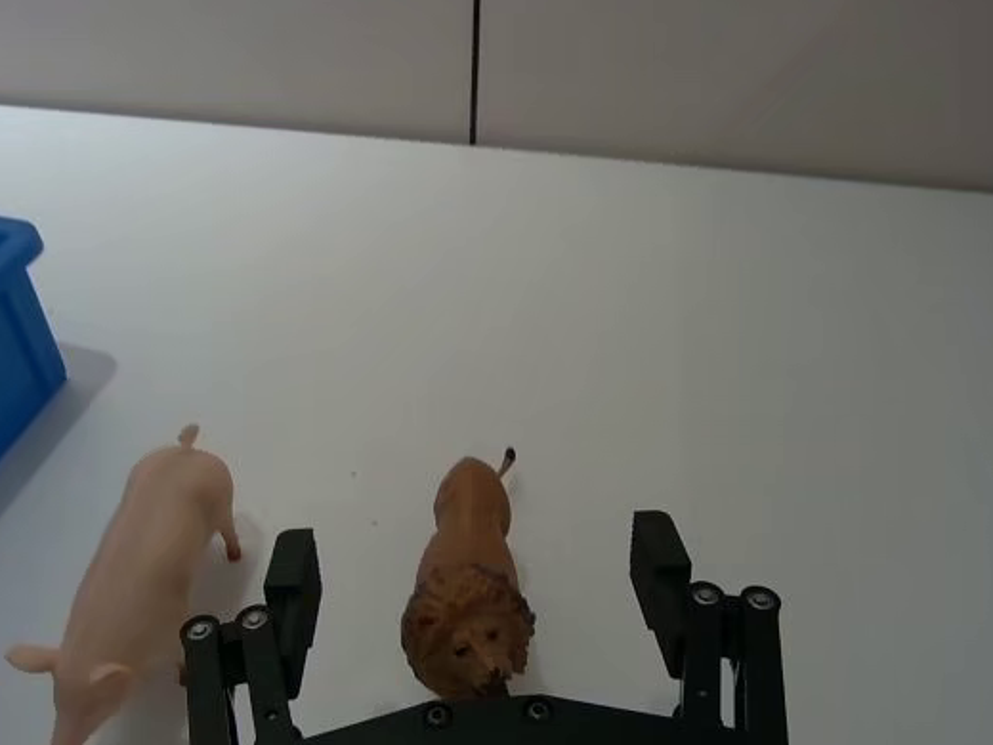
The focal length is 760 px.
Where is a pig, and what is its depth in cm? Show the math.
Position in the image: (132, 598)
Edges: (56, 715), (224, 467)
Size in the image = √((224 - 56)² + (715 - 467)²) = 300 px
True size ≈ 7.8 cm
Depth = focal length × true size / size in the image = 760 × 7.8 / 300 = 19.8 cm
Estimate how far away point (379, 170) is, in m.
0.476
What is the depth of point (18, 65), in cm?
53.2
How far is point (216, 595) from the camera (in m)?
0.246
